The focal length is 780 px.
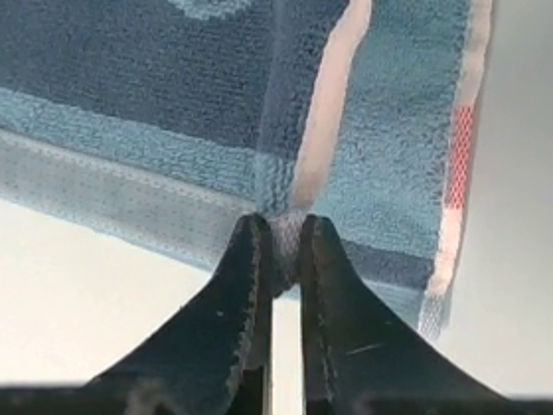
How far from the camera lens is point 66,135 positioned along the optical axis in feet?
0.723

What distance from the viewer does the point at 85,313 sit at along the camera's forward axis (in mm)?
301

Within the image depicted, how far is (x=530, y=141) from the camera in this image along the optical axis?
0.199 meters

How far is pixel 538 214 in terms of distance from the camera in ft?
0.667

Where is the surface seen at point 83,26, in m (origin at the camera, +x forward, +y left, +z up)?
(0.221, 0.057, 0.053)

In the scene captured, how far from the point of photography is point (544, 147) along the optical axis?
198mm

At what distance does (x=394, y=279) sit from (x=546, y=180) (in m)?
0.049

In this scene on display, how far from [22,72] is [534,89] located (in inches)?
5.83

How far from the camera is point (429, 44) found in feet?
0.649

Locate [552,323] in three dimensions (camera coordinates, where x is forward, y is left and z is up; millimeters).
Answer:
(210, -75, -32)

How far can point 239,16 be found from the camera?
0.659 ft

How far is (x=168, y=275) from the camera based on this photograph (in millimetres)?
272

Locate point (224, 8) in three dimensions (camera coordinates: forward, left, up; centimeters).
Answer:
(20.3, 1.5, 5.3)

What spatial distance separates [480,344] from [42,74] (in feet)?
0.499

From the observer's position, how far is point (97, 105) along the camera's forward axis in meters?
0.217
